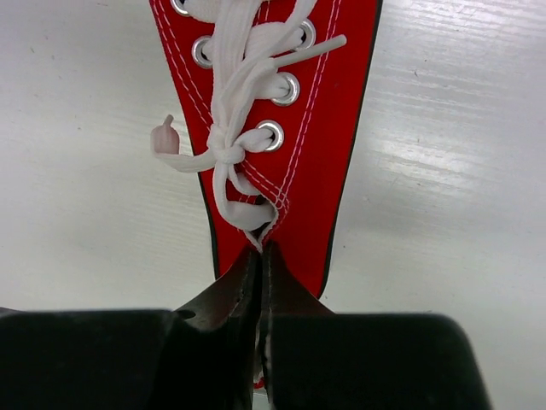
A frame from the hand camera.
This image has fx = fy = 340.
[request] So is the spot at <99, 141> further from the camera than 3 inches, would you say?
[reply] yes
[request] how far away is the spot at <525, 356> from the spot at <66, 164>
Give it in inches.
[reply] 11.9 inches
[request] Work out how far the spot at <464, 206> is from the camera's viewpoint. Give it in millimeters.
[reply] 172 millimeters
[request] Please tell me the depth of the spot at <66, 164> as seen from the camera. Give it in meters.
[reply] 0.187 meters
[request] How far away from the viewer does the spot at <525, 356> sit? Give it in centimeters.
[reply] 21.4 centimeters
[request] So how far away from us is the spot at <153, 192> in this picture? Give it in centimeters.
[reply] 18.9 centimeters
